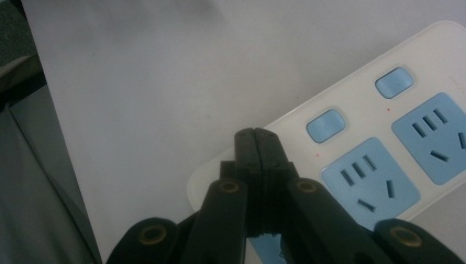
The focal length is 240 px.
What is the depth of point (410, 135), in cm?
11.3
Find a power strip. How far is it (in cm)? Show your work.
Location: (373, 138)
Endpoints: (360, 69), (439, 198)
Size in pixels = sqrt((439 - 360)^2 + (198 - 69)^2) = 151 px
Physical size: about 6.9 cm
Depth = focal length * physical size / size in pixels = 240 * 6.9 / 151 = 11.0 cm
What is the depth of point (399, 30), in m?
0.157
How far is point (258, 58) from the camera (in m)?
0.156
